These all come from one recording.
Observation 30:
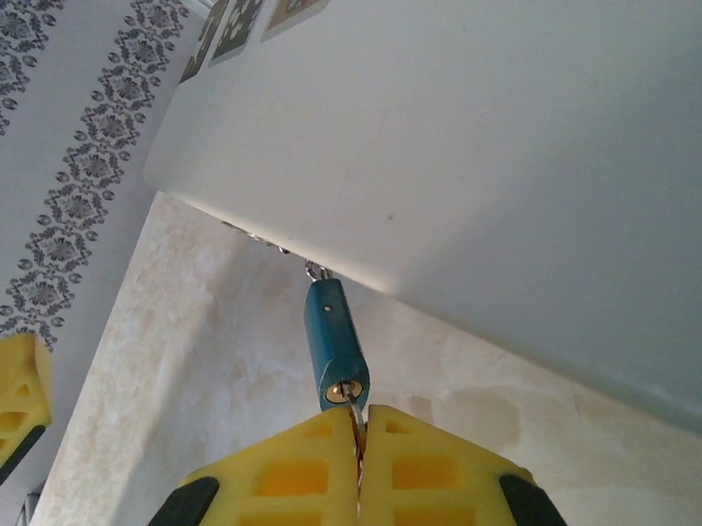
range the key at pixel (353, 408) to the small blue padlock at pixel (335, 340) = 1.4cm.
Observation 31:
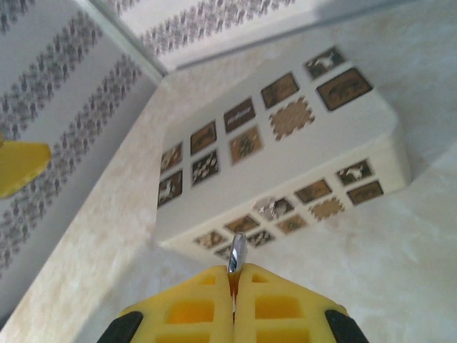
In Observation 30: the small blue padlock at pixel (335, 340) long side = 2.9cm.
